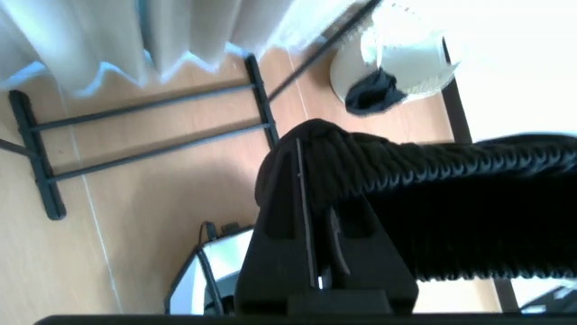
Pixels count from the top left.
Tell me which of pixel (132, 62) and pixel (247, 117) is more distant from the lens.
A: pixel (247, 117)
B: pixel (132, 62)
A: pixel (247, 117)
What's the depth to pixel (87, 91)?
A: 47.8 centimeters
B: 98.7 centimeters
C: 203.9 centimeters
B: 98.7 centimeters
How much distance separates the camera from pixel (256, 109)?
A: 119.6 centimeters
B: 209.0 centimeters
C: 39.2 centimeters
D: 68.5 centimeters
A: 119.6 centimeters
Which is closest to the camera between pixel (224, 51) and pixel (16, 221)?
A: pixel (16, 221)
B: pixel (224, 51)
A: pixel (16, 221)
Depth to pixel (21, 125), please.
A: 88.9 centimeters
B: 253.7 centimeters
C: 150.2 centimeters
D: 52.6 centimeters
A: 88.9 centimeters
